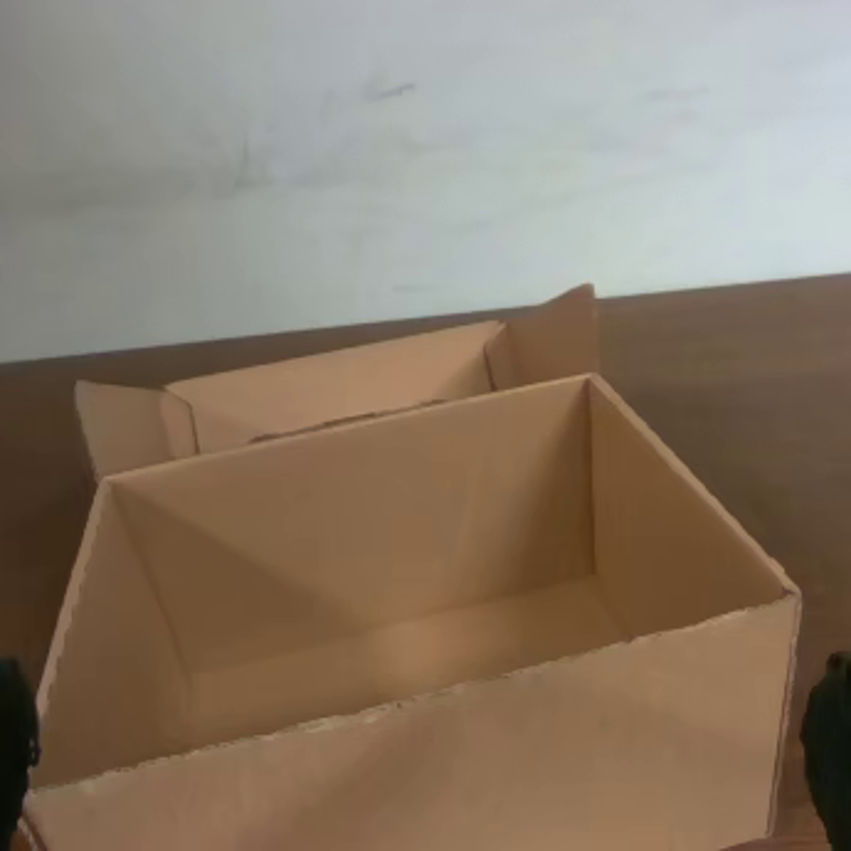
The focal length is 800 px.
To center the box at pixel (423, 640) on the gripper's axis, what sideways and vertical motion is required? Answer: 0.5 cm to the left, 16.4 cm down
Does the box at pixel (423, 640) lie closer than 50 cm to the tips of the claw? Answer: yes
